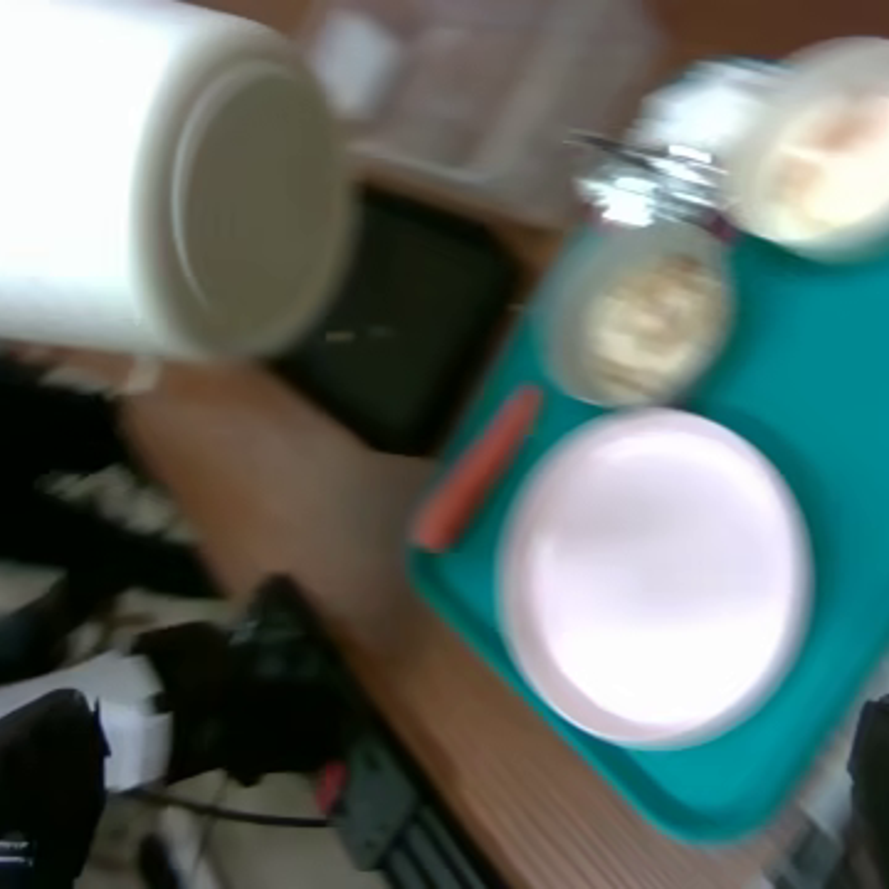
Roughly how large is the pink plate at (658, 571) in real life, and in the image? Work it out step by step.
Physical size ≈ 18.4 cm
Opposite edges: (646, 744), (665, 411)
Size in the image = √((665 - 646)² + (744 - 411)²) = 334 px
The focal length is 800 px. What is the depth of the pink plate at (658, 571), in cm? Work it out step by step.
Depth = focal length × physical size / size in the image = 800 × 18.4 / 334 = 44.1 cm
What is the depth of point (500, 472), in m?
0.56
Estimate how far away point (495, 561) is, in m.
0.54
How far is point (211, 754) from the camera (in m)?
0.46
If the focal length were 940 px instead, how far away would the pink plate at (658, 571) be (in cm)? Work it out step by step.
Depth = focal length × physical size / size in the image = 940 × 18.4 / 334 = 51.8 cm
